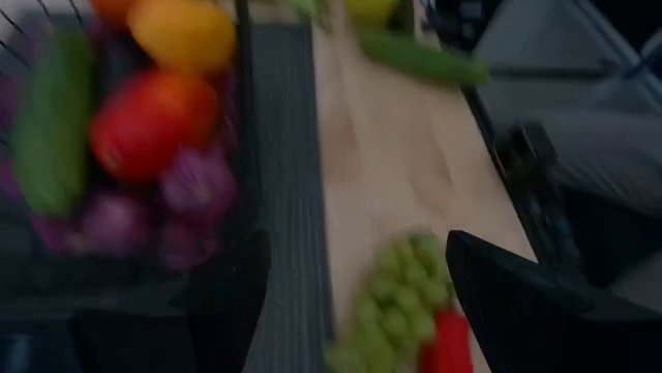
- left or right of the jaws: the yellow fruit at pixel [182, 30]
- It's left for the yellow fruit at pixel [182, 30].
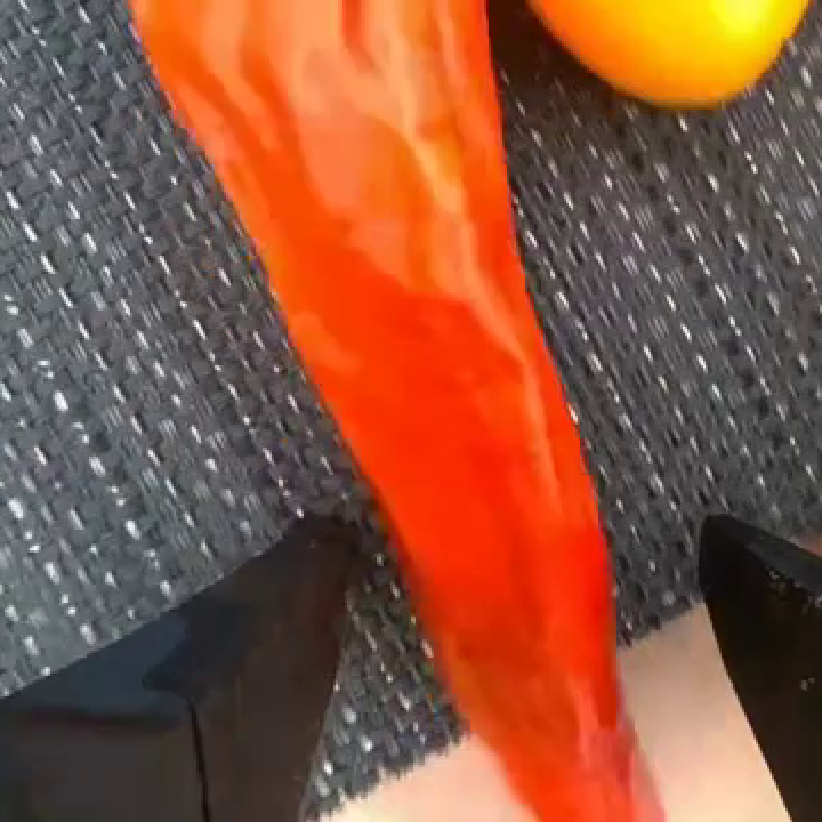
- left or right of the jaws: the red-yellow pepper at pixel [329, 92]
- It's left for the red-yellow pepper at pixel [329, 92].
